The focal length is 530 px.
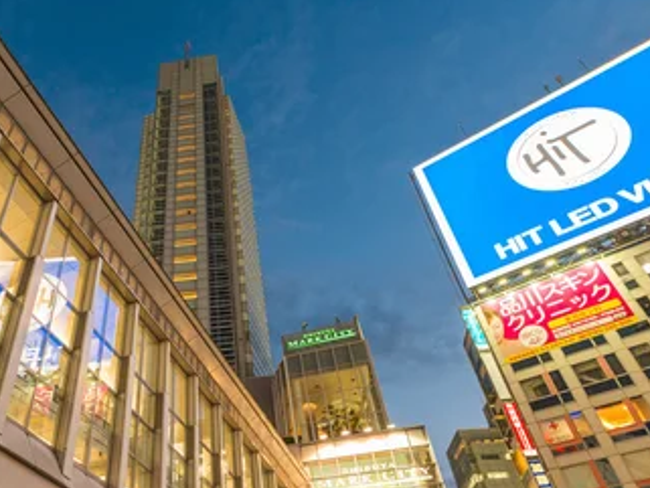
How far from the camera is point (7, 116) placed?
1257cm

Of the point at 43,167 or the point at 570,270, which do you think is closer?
the point at 43,167

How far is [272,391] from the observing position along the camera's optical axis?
6841 cm

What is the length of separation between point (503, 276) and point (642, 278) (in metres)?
37.4

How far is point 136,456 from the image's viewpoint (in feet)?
51.5

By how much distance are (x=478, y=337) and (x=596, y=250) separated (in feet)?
41.5

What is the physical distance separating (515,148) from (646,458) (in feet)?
109

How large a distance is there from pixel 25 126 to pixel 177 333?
10.4 metres

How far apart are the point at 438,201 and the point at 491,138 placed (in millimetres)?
2815

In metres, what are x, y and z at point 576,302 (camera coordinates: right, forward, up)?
(8.06, 19.40, -1.97)

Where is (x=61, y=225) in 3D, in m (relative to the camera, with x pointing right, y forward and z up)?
(-7.94, 14.60, 0.54)

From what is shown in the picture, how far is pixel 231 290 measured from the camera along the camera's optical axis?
252 feet

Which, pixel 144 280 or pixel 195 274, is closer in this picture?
pixel 144 280

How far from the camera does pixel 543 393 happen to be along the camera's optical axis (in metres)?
47.1

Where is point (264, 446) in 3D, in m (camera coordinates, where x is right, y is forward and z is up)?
(-3.68, 29.75, -11.55)

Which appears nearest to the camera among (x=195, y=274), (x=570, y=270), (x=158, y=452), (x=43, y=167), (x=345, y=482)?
(x=43, y=167)

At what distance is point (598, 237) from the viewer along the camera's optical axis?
1478 cm

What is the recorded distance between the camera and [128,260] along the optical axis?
17467 mm

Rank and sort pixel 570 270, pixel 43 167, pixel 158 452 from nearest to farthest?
pixel 43 167 → pixel 158 452 → pixel 570 270

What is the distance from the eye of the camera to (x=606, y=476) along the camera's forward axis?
1626 inches

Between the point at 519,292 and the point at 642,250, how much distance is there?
33770 mm

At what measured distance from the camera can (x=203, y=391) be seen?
2259 centimetres

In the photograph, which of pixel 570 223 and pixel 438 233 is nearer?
pixel 570 223
